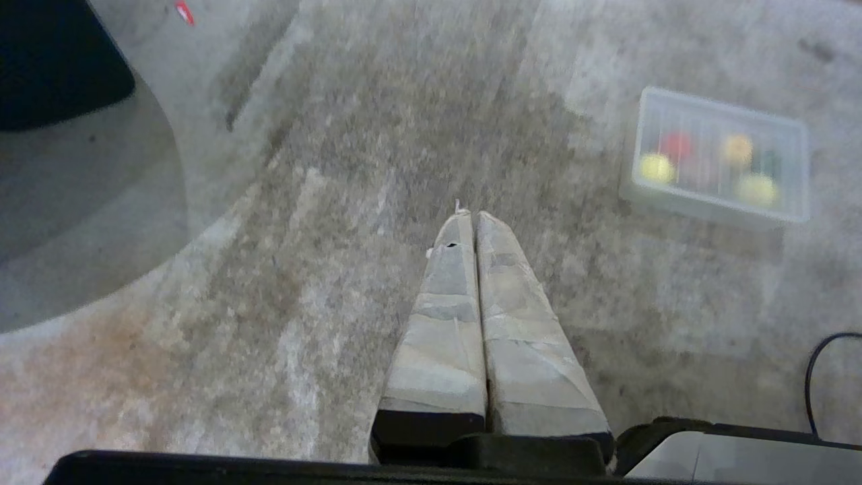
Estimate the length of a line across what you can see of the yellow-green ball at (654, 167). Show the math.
Physical size ≈ 5.9 cm
Edge pixels: (639, 165), (675, 170)
Apparent size = √((675 - 639)² + (170 - 165)²) = 36 px
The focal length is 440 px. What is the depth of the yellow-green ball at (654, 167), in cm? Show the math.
Depth = focal length · physical size / apparent size = 440 · 5.9 / 36 = 72.1 cm
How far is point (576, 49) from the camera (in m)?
0.820
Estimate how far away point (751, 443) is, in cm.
39.0
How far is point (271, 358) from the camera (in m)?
0.637
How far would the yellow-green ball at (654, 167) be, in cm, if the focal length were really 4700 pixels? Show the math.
Depth = focal length · physical size / apparent size = 4700 · 5.9 / 36 = 770.3 cm
